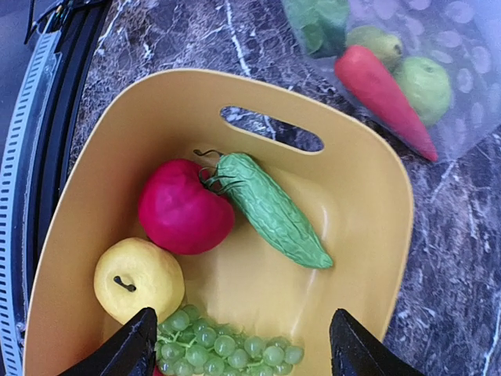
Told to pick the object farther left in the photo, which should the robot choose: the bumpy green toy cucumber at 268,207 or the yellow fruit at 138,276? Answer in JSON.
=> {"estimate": "the yellow fruit"}
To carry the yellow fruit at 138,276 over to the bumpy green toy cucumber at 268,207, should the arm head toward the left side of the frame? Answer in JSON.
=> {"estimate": "no"}
